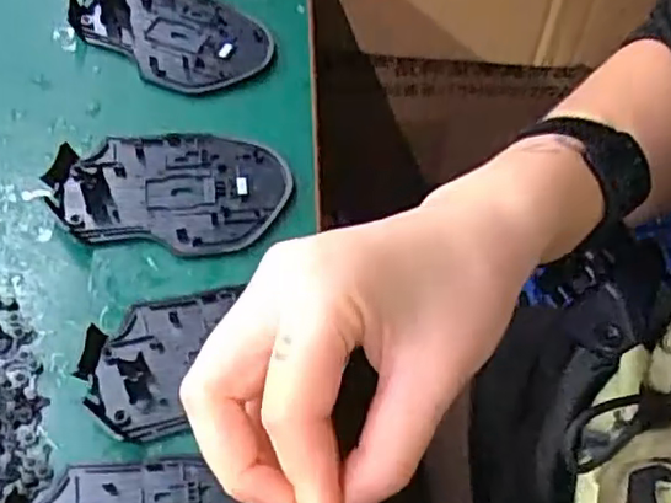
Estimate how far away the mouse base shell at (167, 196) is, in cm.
38.7
